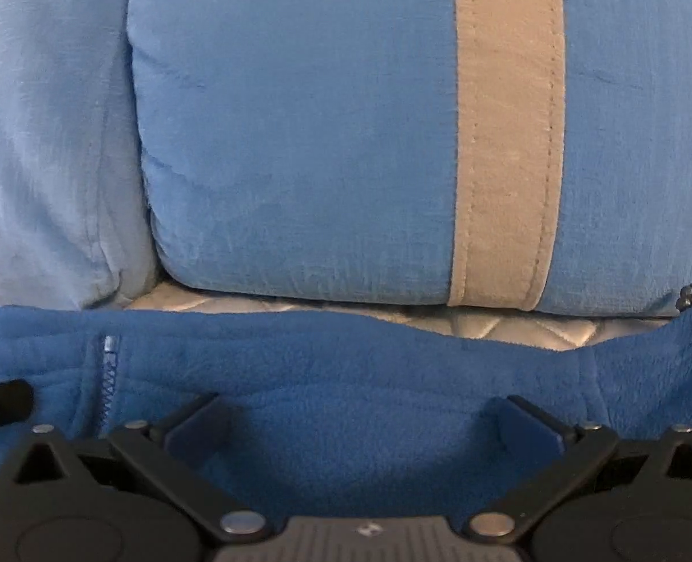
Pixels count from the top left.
**Which has more distance from the camera: the point at column 555, row 447 or the point at column 193, row 208? Answer in a sentence.**
The farther one is the point at column 193, row 208.

**The point at column 133, row 146 is how far from the camera, in millimeters? Answer in a sentence.**
I'd say 194 mm.

**How far is the point at column 360, row 242 from me, looking through this camera, in millimeters? Answer in a sentence.**
I'd say 185 mm.

